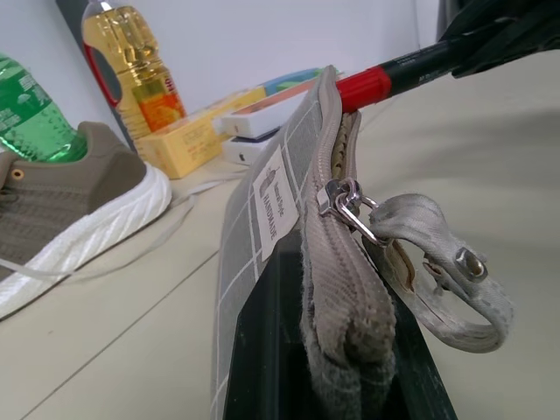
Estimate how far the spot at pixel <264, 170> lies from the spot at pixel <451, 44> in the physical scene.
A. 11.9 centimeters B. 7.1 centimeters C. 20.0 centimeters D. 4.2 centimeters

A

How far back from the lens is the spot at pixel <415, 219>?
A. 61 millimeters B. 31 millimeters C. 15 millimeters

A

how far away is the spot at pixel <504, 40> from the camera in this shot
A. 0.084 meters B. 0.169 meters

B

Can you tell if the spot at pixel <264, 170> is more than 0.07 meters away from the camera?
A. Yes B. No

A

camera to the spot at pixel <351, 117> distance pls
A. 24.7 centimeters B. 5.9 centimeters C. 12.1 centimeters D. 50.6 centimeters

C

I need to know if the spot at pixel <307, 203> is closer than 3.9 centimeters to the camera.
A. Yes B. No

B

